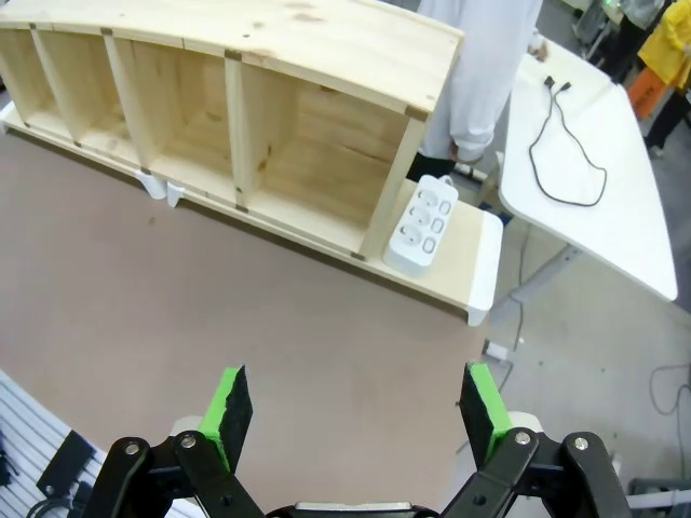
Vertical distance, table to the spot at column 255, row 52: 33.9 cm
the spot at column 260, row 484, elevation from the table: 0.0 cm
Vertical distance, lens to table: 54.5 cm
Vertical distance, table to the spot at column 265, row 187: 7.1 cm
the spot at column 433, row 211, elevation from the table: 8.9 cm
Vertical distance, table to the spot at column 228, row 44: 33.9 cm
